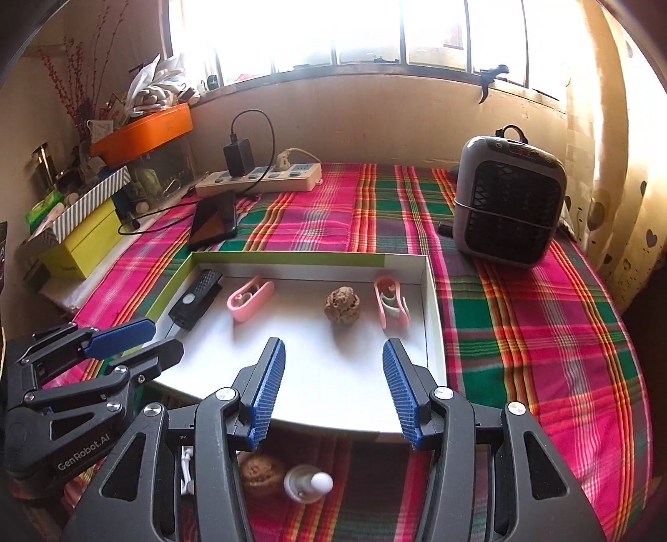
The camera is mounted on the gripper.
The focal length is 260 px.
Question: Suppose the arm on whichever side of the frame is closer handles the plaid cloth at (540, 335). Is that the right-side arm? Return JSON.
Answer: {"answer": "yes"}

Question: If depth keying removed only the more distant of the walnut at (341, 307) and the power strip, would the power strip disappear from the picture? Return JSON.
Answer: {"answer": "yes"}

